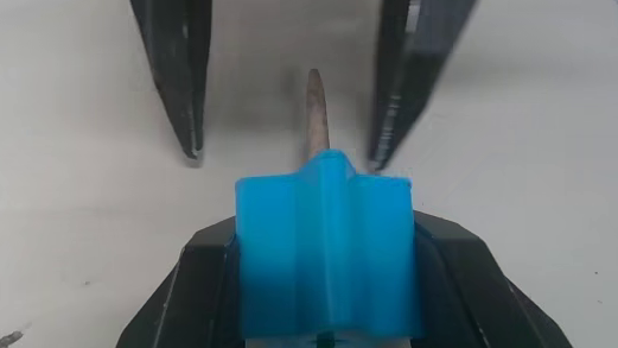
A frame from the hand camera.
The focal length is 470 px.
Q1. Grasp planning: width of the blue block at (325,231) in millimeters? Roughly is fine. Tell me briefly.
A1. Around 29 mm, I'd say.

